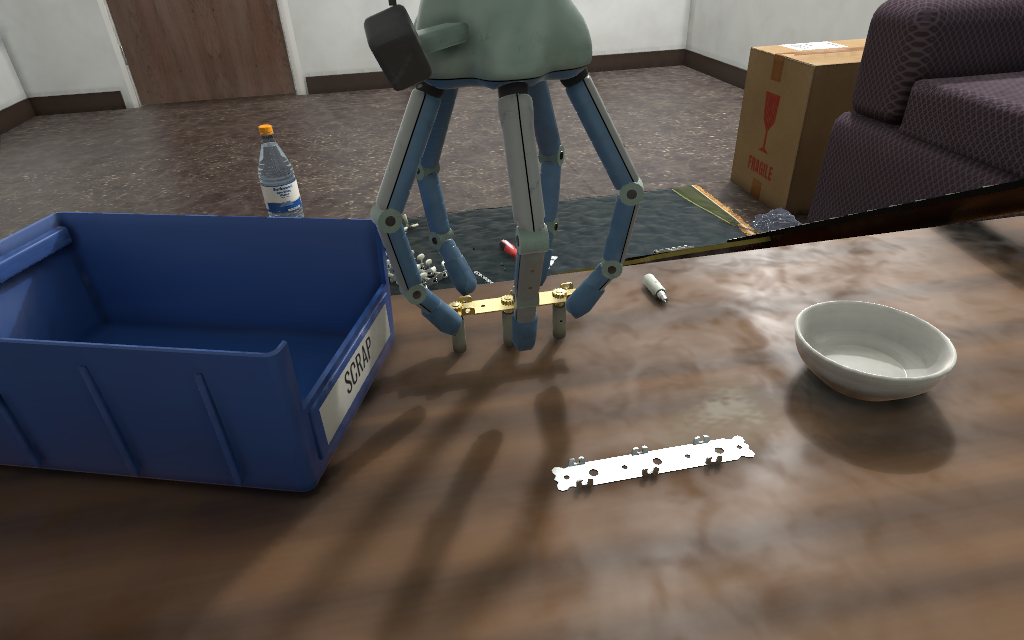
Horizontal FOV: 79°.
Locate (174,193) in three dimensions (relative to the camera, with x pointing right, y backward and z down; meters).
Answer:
(-1.137, -2.091, -0.426)

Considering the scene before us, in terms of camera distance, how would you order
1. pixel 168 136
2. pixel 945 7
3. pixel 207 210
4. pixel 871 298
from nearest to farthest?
1. pixel 871 298
2. pixel 945 7
3. pixel 207 210
4. pixel 168 136

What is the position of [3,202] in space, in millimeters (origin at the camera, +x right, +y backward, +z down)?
(-1703, -2078, -394)

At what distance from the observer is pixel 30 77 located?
3075 millimetres

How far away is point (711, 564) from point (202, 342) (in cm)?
35.8

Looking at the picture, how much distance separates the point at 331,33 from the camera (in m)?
3.231

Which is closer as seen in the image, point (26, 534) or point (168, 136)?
point (26, 534)

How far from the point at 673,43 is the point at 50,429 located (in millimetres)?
3857

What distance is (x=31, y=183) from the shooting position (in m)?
2.238

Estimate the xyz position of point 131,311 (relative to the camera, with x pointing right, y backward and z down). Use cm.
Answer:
(-28.0, -45.6, -0.6)

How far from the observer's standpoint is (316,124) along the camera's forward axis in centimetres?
280.4

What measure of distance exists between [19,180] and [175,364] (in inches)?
104.11

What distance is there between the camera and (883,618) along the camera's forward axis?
0.251m

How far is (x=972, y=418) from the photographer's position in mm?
348

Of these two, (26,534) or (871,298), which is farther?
(871,298)

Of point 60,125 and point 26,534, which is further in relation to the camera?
point 60,125

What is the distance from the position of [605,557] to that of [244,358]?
0.600ft

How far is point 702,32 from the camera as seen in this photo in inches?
134.26

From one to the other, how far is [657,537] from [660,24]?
3.777m

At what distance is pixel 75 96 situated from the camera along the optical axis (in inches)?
123.83

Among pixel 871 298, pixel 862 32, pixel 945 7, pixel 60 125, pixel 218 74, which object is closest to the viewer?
pixel 871 298

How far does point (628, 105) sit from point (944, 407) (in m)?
2.756

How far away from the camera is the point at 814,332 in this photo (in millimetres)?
400
